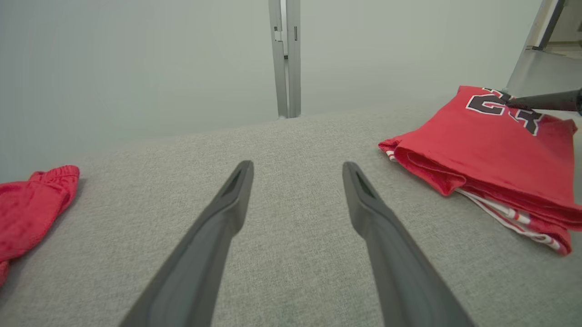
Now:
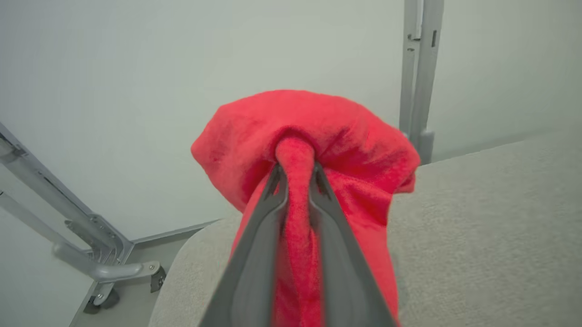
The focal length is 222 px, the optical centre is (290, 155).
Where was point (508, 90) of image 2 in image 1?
[359, 84]
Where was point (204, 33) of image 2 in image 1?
out of view
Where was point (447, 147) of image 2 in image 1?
hidden
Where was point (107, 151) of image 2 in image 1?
out of view
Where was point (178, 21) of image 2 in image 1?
out of view
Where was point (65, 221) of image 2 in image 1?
out of view
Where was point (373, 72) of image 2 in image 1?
[250, 56]
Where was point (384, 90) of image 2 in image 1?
[261, 73]
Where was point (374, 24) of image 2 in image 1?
[246, 15]
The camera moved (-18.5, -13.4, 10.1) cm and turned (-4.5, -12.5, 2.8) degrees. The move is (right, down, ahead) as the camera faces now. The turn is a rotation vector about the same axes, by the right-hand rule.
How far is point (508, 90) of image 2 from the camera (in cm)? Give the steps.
Same point in image 1: (359, 84)
Lens distortion: too large to triangulate
Estimated depth ≈ 52.9 cm
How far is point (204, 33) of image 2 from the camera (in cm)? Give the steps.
Same point in image 1: out of view, so can't triangulate
Estimated depth ≈ 45.1 cm
